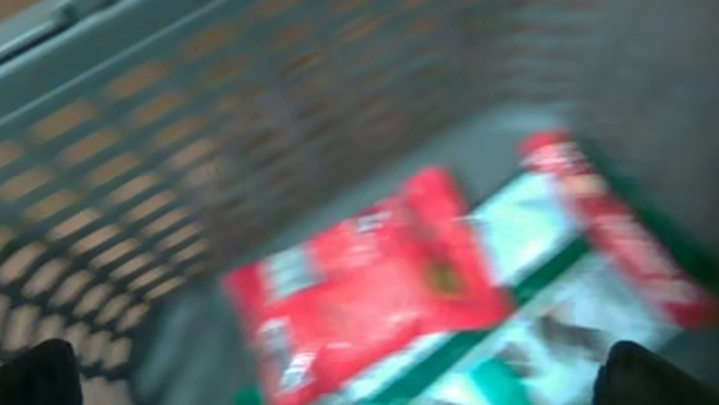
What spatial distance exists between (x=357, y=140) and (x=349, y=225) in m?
0.062

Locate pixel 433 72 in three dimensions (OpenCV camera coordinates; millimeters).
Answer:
(45, -80, 386)

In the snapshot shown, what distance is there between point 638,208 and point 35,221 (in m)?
0.360

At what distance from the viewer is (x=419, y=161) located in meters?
0.456

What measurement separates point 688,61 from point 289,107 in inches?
8.23

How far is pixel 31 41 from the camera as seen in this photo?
234 millimetres

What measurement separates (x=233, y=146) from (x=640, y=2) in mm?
231

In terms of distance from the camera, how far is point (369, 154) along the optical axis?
425mm

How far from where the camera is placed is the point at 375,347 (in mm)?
396

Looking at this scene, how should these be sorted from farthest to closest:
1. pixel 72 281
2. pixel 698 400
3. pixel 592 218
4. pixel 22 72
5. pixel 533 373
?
pixel 592 218 > pixel 533 373 > pixel 72 281 > pixel 22 72 > pixel 698 400

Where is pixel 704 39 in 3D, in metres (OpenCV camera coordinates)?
(0.168, -0.080, 0.308)

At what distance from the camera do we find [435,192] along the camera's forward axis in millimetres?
442

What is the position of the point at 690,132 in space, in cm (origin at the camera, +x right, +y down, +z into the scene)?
(18.2, -3.9, 35.1)

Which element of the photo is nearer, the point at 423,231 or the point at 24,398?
the point at 24,398

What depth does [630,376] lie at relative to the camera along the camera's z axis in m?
0.089

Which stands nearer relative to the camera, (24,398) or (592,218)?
(24,398)

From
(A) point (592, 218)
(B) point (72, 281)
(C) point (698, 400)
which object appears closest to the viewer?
(C) point (698, 400)

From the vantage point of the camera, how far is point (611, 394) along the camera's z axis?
9.5cm

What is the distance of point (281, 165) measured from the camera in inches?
15.03

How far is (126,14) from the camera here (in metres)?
0.242

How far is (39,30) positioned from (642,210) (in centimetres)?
36.4

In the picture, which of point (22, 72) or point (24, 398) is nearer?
point (24, 398)

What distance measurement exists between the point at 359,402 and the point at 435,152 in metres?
0.179
